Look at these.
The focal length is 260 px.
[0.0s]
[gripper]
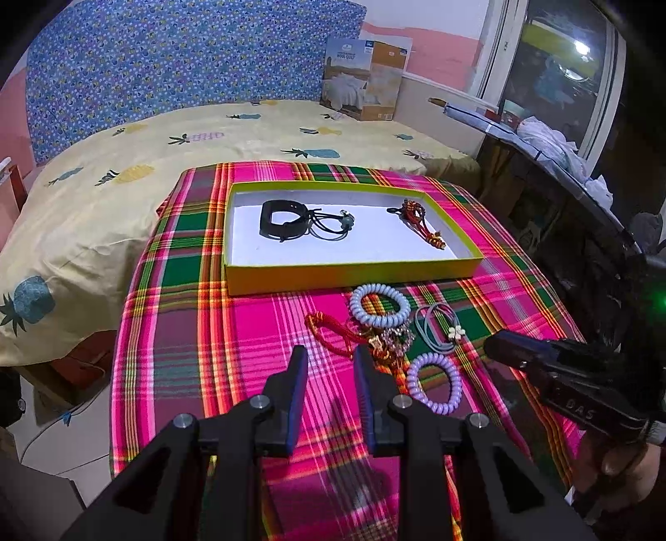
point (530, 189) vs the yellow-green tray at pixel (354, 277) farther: Point (530, 189).
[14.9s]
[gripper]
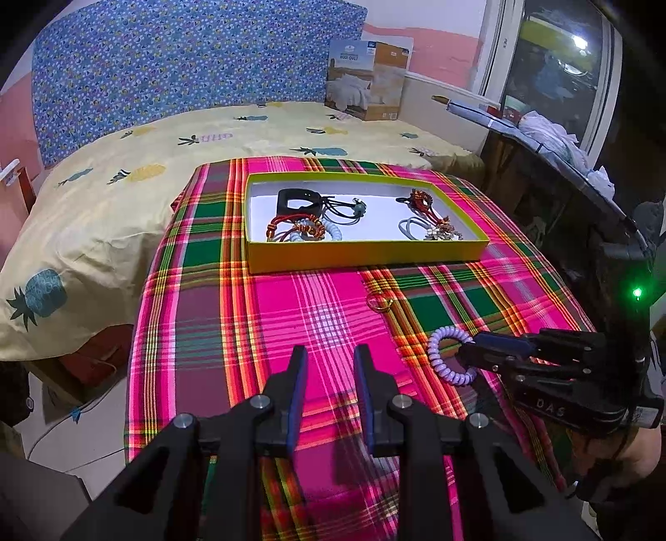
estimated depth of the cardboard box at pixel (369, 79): 1050 millimetres.
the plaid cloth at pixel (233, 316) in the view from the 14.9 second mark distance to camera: 184 millimetres.
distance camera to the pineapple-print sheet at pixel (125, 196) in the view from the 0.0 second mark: 391 millimetres.
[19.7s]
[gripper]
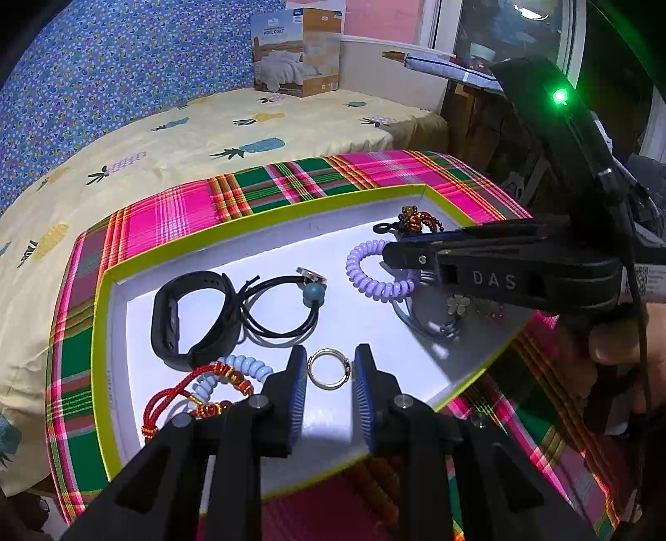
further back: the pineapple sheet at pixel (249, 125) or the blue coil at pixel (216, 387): The pineapple sheet.
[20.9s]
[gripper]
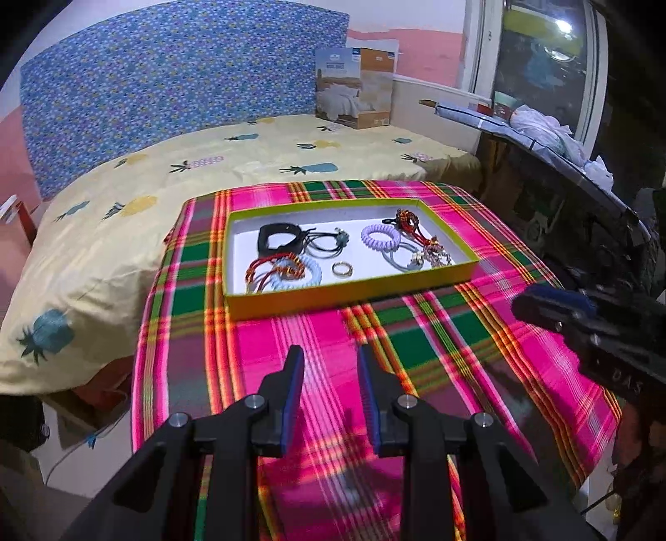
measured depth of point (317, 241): 314 millimetres.
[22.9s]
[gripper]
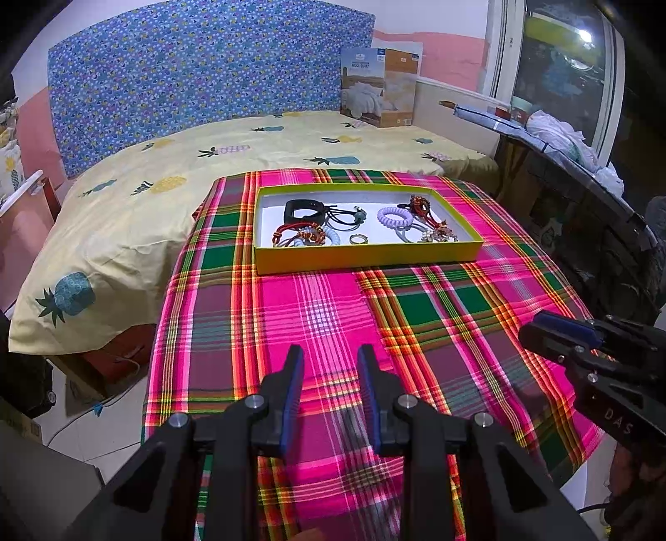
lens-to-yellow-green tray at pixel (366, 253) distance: 259 millimetres.
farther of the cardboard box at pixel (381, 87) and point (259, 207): The cardboard box at pixel (381, 87).
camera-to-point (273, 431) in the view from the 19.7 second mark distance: 67 millimetres.
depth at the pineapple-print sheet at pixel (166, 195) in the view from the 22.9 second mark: 525 millimetres.
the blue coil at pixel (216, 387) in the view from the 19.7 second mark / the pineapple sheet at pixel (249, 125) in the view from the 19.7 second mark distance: 767 millimetres.
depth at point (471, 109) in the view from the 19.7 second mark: 591 millimetres.
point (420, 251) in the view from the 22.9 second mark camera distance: 273 millimetres.
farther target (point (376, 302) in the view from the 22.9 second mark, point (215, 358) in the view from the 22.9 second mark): Point (376, 302) in the view from the 22.9 second mark.
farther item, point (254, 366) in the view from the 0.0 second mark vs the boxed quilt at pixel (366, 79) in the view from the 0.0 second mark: The boxed quilt at pixel (366, 79) in the view from the 0.0 second mark.
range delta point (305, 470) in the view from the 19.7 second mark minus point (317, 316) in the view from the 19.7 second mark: -53 millimetres.
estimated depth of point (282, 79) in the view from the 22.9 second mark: 1102 millimetres.
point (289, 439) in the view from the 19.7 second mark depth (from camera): 65 millimetres.
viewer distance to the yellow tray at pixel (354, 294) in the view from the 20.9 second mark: 238 millimetres.
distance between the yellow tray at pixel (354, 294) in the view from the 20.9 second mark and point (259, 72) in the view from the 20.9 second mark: 1484 millimetres.
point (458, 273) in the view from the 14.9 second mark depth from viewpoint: 266 millimetres.
